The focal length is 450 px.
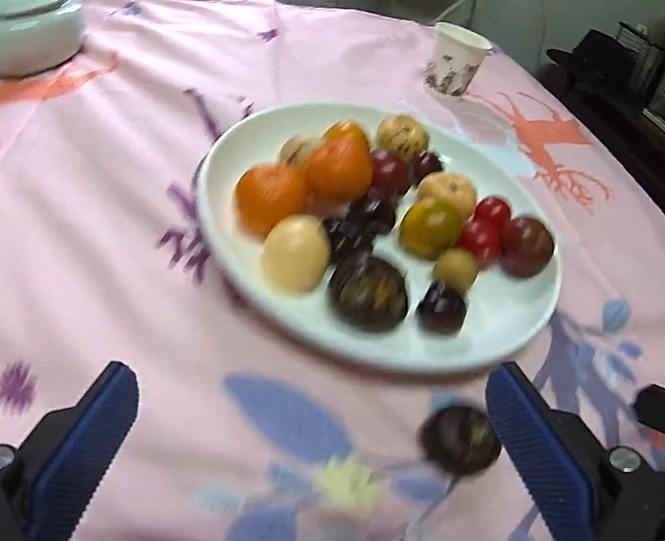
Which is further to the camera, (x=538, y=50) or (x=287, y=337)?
(x=538, y=50)

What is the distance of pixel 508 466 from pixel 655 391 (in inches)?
3.88

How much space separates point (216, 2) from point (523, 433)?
711 mm

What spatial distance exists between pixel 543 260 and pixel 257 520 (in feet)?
0.785

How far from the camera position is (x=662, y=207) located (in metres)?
0.875

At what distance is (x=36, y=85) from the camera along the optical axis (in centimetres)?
36.8

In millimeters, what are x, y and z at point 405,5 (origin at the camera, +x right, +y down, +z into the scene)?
(213, -732, 1087)

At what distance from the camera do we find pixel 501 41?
3.916 ft

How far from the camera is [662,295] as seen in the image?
33.1 cm

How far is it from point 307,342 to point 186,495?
0.343 feet

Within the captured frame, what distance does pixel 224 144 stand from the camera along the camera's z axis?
299mm

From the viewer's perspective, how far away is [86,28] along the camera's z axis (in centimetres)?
47.7

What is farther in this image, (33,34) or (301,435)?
(33,34)

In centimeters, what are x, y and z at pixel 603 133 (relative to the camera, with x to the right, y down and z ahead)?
(75.6, -36.2, 104.1)

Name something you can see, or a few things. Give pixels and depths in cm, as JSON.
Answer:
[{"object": "green-yellow tomato", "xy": [429, 228], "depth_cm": 28.5}, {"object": "pale yellow fruit", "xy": [296, 254], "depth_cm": 24.5}, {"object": "dark purple fruit", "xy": [459, 441], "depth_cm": 20.4}, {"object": "large dark round fruit", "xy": [369, 294], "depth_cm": 23.8}, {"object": "pink tabletop", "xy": [18, 250], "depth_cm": 23.6}]

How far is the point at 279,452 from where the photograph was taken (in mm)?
201

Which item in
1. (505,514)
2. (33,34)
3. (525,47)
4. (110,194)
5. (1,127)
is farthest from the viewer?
(525,47)

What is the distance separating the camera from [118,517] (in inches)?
6.28
